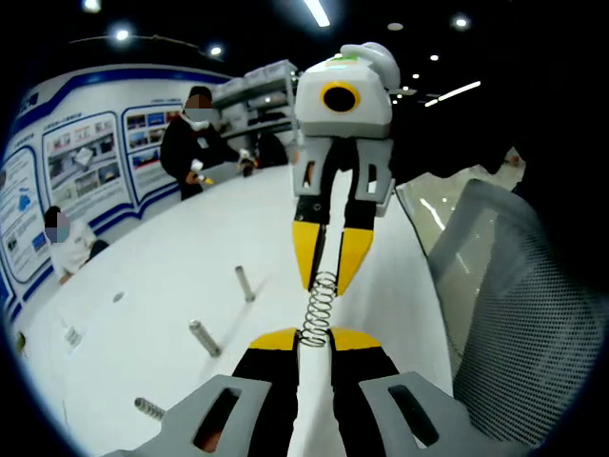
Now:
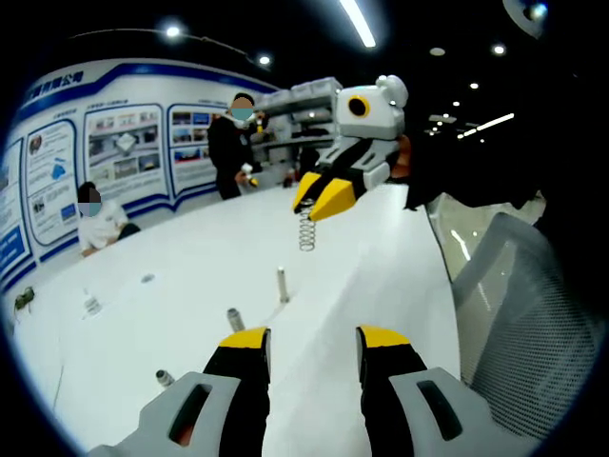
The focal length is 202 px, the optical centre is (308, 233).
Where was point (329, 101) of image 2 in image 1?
[284, 84]
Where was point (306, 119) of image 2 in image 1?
[262, 105]
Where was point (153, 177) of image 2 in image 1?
[115, 187]
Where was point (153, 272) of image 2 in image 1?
[123, 290]
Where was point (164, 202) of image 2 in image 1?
[128, 211]
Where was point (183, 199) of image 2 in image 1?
[147, 204]
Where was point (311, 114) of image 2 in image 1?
[267, 99]
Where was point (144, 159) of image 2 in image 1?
[103, 170]
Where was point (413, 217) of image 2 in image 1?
hidden
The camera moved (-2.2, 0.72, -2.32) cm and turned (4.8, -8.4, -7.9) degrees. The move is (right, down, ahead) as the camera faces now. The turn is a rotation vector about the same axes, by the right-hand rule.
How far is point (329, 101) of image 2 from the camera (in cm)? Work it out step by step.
Same point in image 1: (284, 84)
Lens distortion: too large to triangulate
Depth ≈ 221.5 cm
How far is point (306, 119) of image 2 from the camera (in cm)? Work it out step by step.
Same point in image 1: (262, 105)
Lens distortion: too large to triangulate
Depth ≈ 383.7 cm
